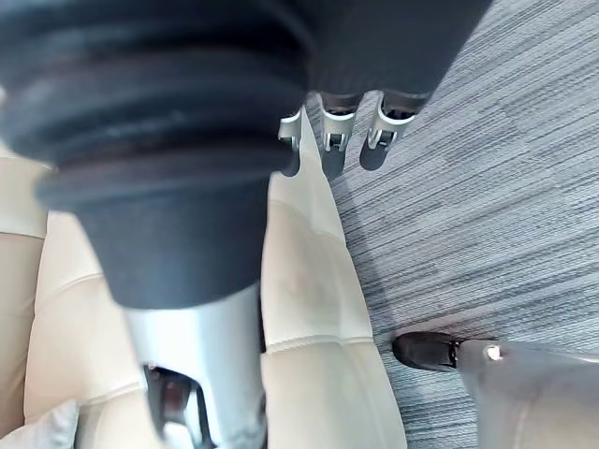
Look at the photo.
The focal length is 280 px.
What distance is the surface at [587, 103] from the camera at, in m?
0.507 meters
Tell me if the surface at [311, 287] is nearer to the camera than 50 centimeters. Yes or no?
yes
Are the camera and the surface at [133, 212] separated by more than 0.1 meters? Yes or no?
no
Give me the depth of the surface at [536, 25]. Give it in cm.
59.4 centimeters
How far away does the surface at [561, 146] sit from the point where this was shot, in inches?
20.3 inches
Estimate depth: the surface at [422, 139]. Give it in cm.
66.7 centimeters
